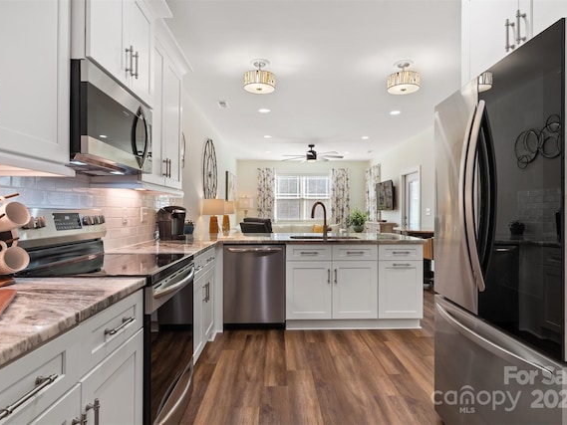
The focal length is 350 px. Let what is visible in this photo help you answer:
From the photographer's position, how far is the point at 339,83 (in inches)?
155

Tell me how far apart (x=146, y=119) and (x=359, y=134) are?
17.0 feet

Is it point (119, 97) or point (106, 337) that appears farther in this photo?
point (119, 97)

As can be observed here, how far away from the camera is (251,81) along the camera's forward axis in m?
3.50

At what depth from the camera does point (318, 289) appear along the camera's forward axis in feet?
11.0

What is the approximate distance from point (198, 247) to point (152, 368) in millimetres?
1261

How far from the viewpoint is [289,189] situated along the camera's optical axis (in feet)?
33.9

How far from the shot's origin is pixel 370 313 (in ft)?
11.0

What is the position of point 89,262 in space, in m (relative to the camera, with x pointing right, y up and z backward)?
(-0.99, -0.25, -1.78)

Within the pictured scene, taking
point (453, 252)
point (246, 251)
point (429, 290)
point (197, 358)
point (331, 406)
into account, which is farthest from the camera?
point (429, 290)

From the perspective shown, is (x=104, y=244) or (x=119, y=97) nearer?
(x=119, y=97)

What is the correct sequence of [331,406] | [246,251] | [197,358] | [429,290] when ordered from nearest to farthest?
[331,406] → [197,358] → [246,251] → [429,290]

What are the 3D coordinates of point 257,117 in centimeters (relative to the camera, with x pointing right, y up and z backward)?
(-41, 151, -552)

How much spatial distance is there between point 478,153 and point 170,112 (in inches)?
87.5

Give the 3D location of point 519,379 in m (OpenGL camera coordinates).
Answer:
(0.81, -0.57, -1.17)

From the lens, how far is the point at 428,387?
223 cm

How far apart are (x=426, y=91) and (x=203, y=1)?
115 inches

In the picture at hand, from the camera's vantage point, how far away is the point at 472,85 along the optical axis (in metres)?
1.45

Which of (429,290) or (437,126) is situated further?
(429,290)

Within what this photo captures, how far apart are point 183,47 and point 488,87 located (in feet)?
8.64

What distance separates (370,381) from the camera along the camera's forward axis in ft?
7.59

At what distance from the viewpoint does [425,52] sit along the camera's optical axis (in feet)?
10.4

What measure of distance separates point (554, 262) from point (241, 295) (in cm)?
272
